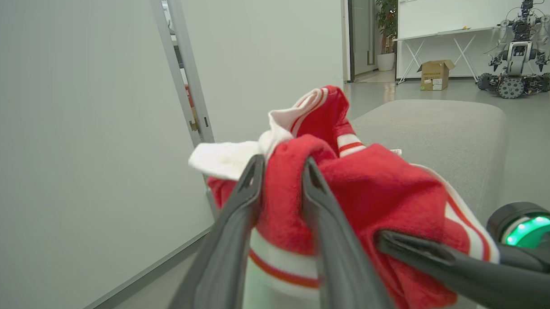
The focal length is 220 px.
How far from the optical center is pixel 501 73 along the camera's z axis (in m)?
2.28

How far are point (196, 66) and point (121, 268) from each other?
26.96 inches

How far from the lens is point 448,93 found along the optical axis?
2662mm

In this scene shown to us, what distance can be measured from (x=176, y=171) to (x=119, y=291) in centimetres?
44.4

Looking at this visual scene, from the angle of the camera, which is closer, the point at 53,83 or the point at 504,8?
the point at 53,83

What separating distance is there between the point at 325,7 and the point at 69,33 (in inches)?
42.73

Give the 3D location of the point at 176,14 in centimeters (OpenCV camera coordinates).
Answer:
(-30.0, -42.8, 65.0)

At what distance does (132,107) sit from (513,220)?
0.76m

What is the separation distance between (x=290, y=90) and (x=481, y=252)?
1.02m

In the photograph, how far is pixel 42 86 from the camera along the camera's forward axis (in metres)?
0.47

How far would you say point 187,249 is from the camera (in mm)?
854

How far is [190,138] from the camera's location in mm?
757

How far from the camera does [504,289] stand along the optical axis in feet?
0.25

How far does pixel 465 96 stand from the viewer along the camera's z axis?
7.904 ft

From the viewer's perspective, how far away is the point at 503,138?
72.3 cm

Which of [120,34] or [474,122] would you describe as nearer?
[120,34]

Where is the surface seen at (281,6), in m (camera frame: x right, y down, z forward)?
(0.028, -0.630, 0.919)

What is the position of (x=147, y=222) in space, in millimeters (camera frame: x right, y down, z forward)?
(-409, 219, 705)

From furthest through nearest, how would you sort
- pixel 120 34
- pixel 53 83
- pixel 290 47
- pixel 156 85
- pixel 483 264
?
1. pixel 290 47
2. pixel 156 85
3. pixel 120 34
4. pixel 53 83
5. pixel 483 264

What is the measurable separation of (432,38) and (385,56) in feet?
5.55

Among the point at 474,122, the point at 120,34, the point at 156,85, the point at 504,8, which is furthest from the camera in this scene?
the point at 504,8

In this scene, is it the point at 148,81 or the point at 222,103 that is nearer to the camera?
the point at 148,81

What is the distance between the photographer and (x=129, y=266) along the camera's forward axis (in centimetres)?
68.8
